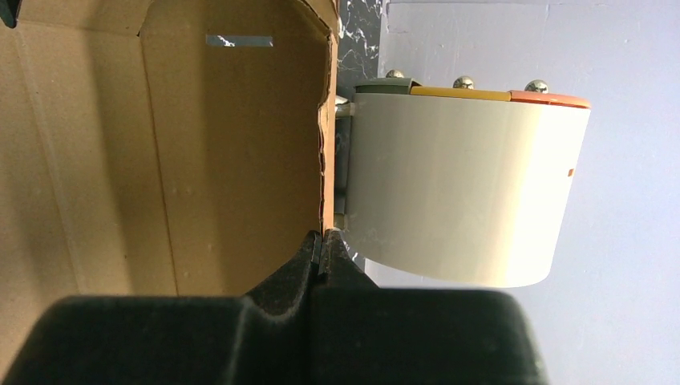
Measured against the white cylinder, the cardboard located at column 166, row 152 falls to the left in the image.
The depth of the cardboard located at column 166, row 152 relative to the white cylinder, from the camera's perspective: closer.
